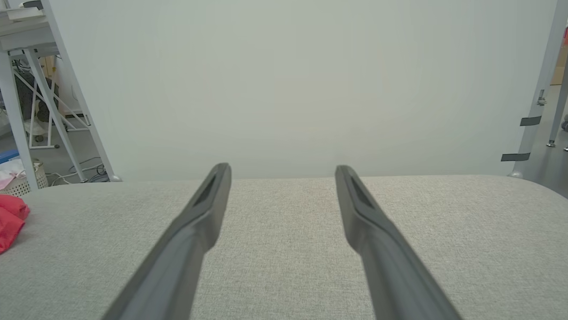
Question: Who is nearer to the camera, the spot at pixel 406,278 or the spot at pixel 356,279?
Answer: The spot at pixel 406,278.

Question: Who is nearer to the camera, the spot at pixel 420,248 or the spot at pixel 22,18?
Answer: The spot at pixel 420,248.

Question: Who is nearer to the camera, the spot at pixel 147,101 or the spot at pixel 71,115?
Answer: The spot at pixel 147,101.

